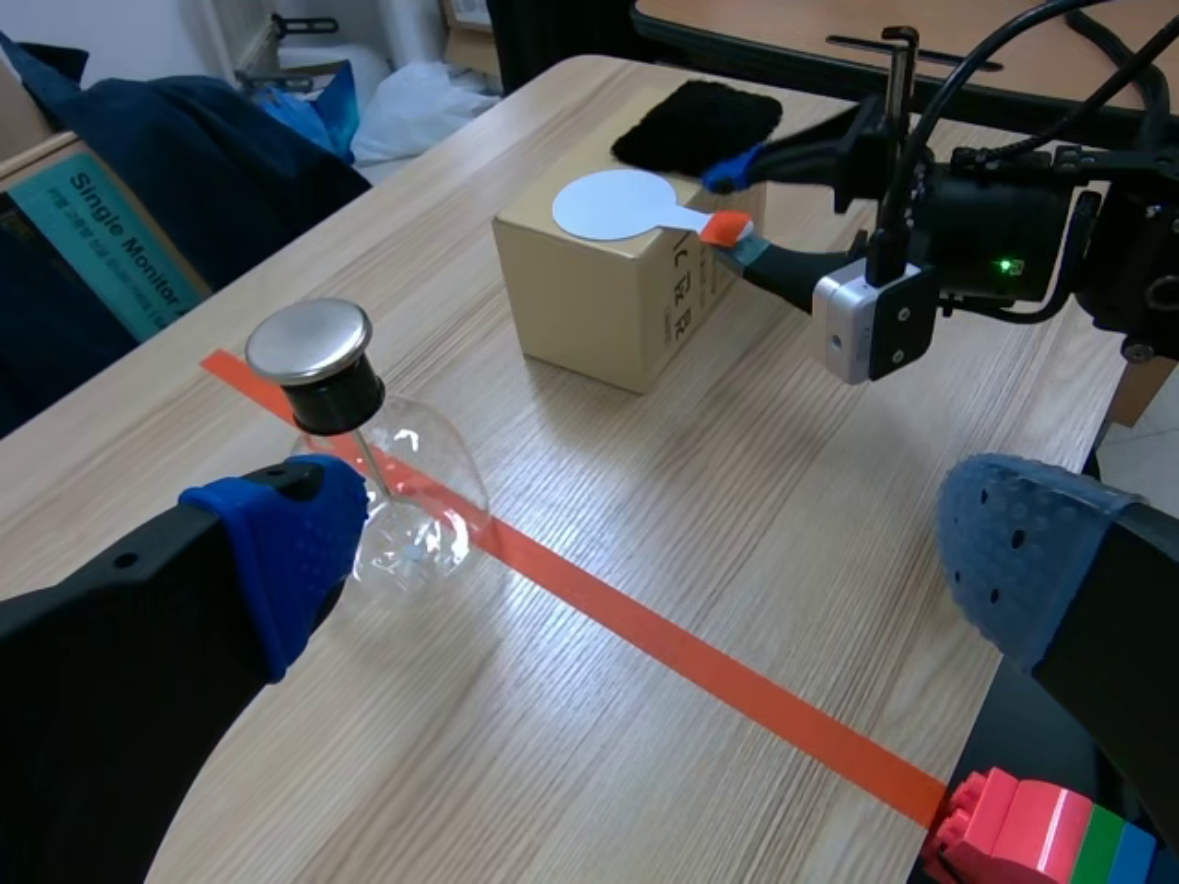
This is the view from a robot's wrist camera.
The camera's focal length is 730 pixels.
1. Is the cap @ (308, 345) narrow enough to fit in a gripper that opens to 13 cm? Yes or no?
Yes.
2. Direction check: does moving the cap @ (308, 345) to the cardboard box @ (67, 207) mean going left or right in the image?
Left.
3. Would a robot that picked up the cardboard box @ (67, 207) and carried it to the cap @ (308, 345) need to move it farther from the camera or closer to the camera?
Closer.
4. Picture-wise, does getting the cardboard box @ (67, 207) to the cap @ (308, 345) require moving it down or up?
Down.
